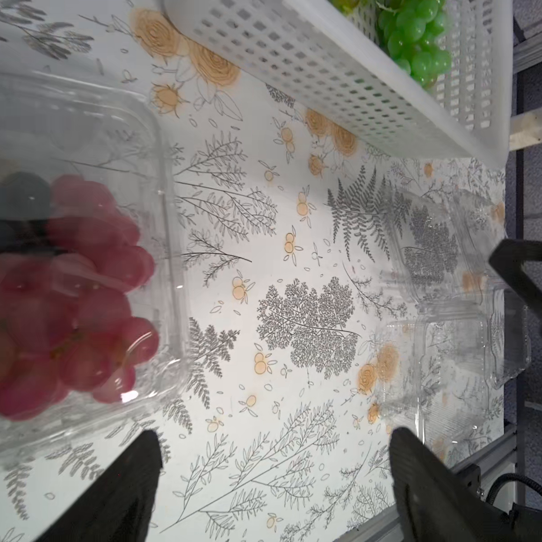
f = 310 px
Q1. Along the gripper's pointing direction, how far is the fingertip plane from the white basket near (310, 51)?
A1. 6.2 inches

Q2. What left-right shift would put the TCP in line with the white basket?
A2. Right by 0.9 inches

